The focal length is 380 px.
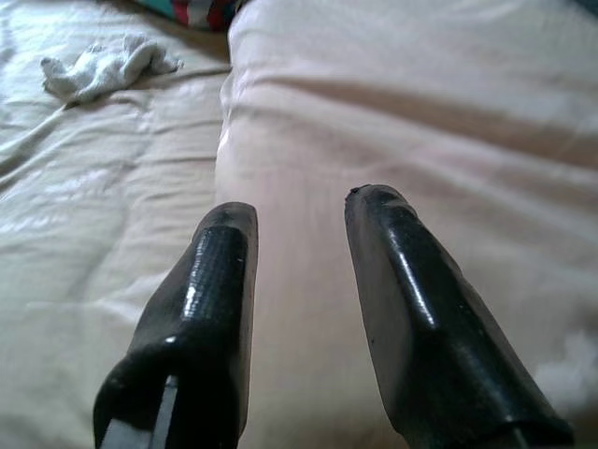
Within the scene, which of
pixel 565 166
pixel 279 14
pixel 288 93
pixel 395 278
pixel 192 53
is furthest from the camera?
pixel 192 53

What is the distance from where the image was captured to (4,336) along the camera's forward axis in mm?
272

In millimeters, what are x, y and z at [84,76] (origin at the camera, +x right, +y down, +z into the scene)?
(-299, -202, 522)

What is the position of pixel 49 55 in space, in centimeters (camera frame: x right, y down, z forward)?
(-40.1, -26.7, 60.4)

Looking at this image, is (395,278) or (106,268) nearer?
(395,278)

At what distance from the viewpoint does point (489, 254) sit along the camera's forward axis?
177 millimetres

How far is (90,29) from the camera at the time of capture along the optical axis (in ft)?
2.185

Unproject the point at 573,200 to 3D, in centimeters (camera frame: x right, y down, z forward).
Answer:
(13.7, -1.1, 18.9)

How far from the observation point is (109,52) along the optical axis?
58.7 cm

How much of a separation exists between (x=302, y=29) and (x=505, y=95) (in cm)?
22.1

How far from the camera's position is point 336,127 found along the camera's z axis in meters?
0.247

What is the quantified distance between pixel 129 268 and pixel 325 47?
262 millimetres

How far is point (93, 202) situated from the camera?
0.378 m

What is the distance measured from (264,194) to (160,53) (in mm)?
462

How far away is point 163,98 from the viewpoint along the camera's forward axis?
0.515 meters

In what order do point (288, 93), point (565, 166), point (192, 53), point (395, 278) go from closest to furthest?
1. point (395, 278)
2. point (565, 166)
3. point (288, 93)
4. point (192, 53)

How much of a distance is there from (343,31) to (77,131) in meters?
0.344

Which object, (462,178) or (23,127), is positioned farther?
(23,127)

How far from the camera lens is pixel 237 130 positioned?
0.909 feet

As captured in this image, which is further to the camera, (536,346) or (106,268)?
(106,268)

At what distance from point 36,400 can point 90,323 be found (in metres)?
0.055

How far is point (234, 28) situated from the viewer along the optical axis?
475 millimetres

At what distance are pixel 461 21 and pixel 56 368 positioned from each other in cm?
44.1
